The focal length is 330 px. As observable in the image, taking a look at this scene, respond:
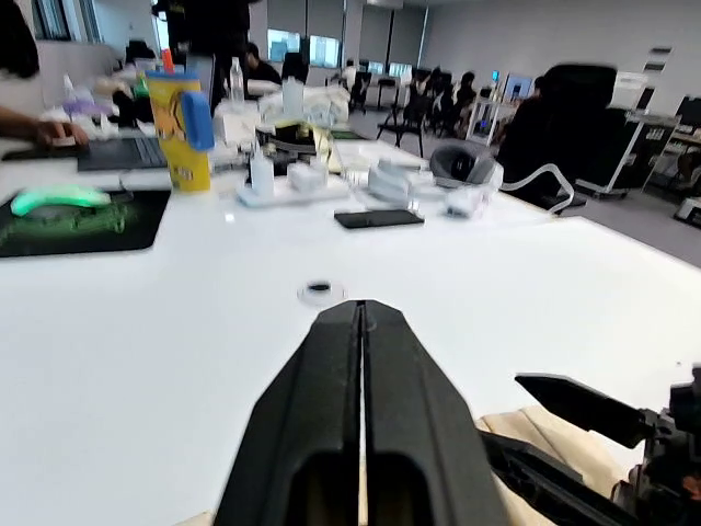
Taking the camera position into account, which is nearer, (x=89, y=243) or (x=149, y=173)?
(x=89, y=243)

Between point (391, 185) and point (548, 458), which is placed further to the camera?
point (391, 185)

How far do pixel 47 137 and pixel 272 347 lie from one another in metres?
0.91

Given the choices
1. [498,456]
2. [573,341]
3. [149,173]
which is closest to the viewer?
[498,456]

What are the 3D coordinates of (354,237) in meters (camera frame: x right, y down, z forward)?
(-0.005, -0.083, 0.541)

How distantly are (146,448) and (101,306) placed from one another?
0.19m

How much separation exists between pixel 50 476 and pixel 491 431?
287mm

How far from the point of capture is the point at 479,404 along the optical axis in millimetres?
280

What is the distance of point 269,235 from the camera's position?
1.709 feet

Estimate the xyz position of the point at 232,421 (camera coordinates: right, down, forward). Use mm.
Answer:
(-92, 99, 246)

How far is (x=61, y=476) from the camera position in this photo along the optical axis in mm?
203

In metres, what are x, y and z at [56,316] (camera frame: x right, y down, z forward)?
(-0.292, 0.027, 0.321)

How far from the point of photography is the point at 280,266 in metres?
0.44

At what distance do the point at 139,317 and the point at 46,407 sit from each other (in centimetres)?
10.9

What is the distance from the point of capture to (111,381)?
0.870 ft

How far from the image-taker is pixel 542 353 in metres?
0.34

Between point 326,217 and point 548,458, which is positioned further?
point 326,217

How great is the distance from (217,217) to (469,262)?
1.365 ft

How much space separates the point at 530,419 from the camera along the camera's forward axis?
24.8 centimetres

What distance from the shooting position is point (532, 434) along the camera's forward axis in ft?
0.78

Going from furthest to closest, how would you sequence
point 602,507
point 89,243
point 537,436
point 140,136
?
point 140,136
point 89,243
point 537,436
point 602,507

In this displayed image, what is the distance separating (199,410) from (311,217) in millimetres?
411

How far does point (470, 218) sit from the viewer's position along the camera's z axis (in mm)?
664
